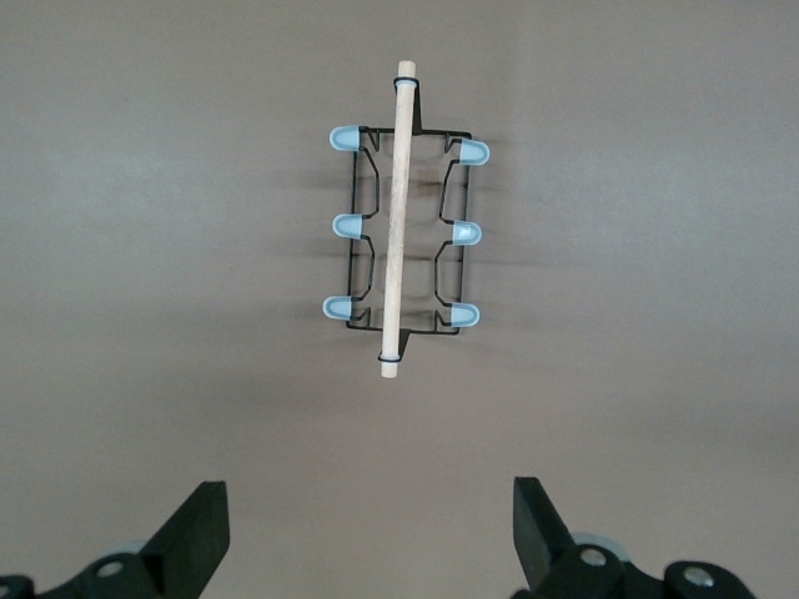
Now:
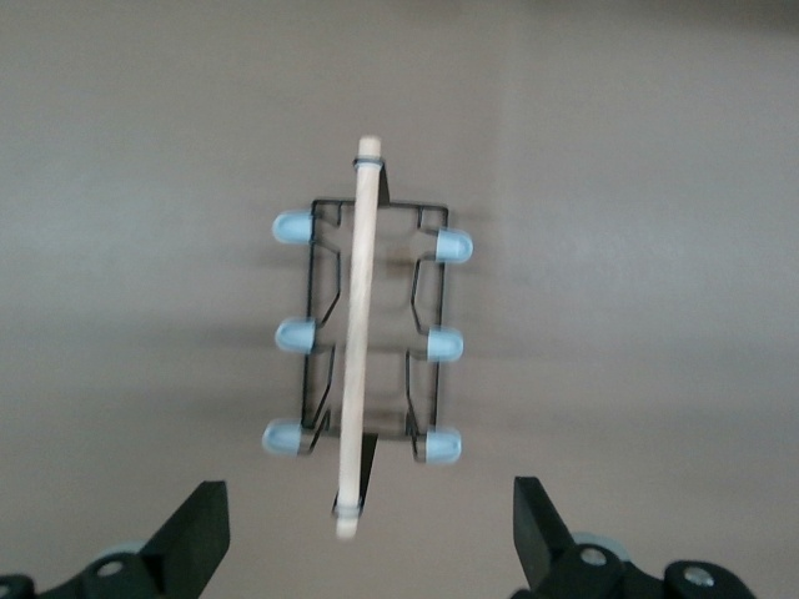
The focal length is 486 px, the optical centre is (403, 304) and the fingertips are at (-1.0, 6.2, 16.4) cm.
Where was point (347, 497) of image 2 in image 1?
[389, 346]
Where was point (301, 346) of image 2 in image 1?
[352, 232]
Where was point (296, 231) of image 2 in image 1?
[348, 140]
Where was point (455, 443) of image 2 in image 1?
[474, 312]
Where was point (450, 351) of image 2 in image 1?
[471, 236]
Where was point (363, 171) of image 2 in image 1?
[402, 87]
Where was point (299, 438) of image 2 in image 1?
[350, 308]
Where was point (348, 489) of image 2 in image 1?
[390, 340]
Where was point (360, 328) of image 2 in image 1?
[400, 214]
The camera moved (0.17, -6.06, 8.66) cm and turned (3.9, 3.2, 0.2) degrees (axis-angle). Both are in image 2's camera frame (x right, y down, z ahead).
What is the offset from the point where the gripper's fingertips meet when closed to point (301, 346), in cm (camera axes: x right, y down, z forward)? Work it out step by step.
Same point in image 1: (352, 232)
Lens distortion: small
Corrected for the turn = (352, 232) rotated by (-3.9, -3.2, -0.2) degrees = (325, 265)
Disparity in y = 265 - 346 = -81 px
Pixels from centre = 265 - 304 = -39 px
Depth = (focal length * move down - pixels from centre * move ahead) / disparity = (486 * (-6.06) - (-39) * 8.66) / (-81) = (-2945.16 - (-337.74)) / (-81) = -2607.42 / (-81) = 32.2 cm
Right of the camera = (x - centre x) * depth / focal length = (301 - 403) * 32.2 / 486 = -6.8 cm
Down from the camera = (y - centre y) * depth / focal length = (346 - 304) * 32.2 / 486 = 2.8 cm
Offset = (right, down, depth) - fingertips = (-6.8, 2.8, 32.2) - (-1.0, 6.2, 16.4) = (-5.8, -3.4, 15.8) cm
Is that point where the fingertips would close? no
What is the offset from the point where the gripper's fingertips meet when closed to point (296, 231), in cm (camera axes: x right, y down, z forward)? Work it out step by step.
Same point in image 1: (348, 140)
Lens distortion: small
Corrected for the turn = (348, 140) rotated by (-3.9, -3.2, -0.2) degrees = (321, 175)
Disparity in y = 175 - 231 = -56 px
Pixels from centre = 175 - 304 = -129 px
Depth = (focal length * move down - pixels from centre * move ahead) / disparity = (486 * (-6.06) - (-129) * 8.66) / (-56) = (-2945.16 - (-1117.14)) / (-56) = -1828.02 / (-56) = 32.6 cm
Right of the camera = (x - centre x) * depth / focal length = (296 - 403) * 32.6 / 486 = -7.2 cm
Down from the camera = (y - centre y) * depth / focal length = (231 - 304) * 32.6 / 486 = -4.9 cm
Offset = (right, down, depth) - fingertips = (-7.2, -4.9, 32.6) - (-1.0, 6.2, 16.4) = (-6.2, -11.1, 16.2) cm
Is that point where the fingertips would close? no
